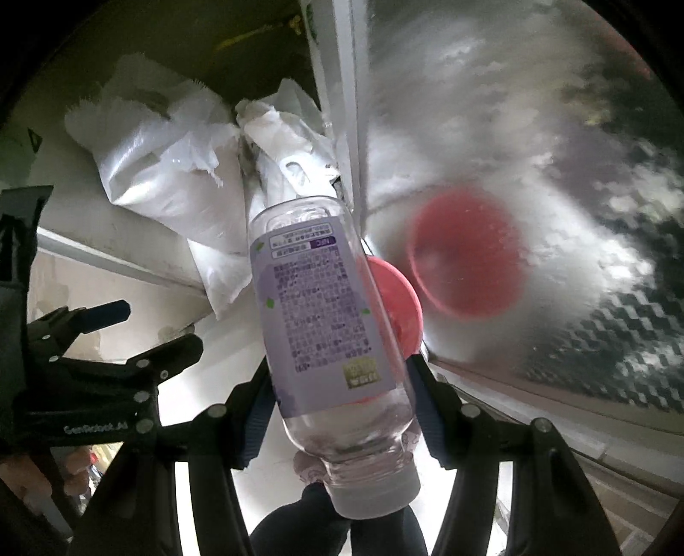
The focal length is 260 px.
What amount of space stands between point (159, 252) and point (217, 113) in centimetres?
24.6

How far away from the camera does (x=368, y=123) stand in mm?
198

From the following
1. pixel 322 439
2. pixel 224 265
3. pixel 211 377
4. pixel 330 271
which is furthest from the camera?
pixel 211 377

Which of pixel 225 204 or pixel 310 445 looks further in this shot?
pixel 225 204

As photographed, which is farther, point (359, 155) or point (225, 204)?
point (225, 204)

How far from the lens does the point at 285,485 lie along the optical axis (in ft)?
1.764

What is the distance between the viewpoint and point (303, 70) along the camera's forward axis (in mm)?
256

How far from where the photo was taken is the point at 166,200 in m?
0.287

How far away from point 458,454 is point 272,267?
0.323 feet

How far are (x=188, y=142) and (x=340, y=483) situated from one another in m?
0.340

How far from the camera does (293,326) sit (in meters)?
0.098

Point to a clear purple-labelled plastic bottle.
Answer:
(324, 324)

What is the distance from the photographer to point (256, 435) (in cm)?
7.8

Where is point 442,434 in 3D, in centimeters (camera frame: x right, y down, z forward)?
(3.2, 4.4, 7.1)

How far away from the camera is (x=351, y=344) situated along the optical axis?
9.5 centimetres

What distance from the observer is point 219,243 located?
1.466 feet

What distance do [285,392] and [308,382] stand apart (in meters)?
0.010

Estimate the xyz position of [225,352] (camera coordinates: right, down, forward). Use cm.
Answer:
(-29.5, 14.7, 61.1)
